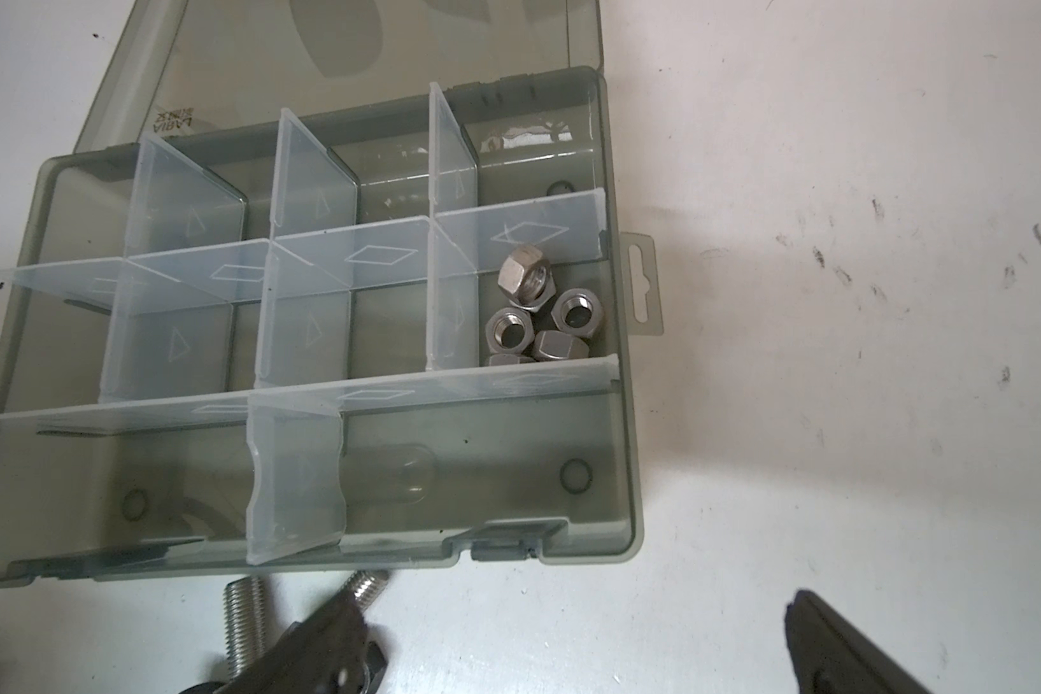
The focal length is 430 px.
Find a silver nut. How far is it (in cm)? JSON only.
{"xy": [558, 346], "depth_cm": 19.2}
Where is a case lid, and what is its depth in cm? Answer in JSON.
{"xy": [214, 62], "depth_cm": 30.1}
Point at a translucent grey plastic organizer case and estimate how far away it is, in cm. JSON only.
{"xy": [248, 402], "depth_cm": 17.0}
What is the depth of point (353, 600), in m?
0.10
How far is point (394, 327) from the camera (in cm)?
23.0
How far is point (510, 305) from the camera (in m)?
0.22
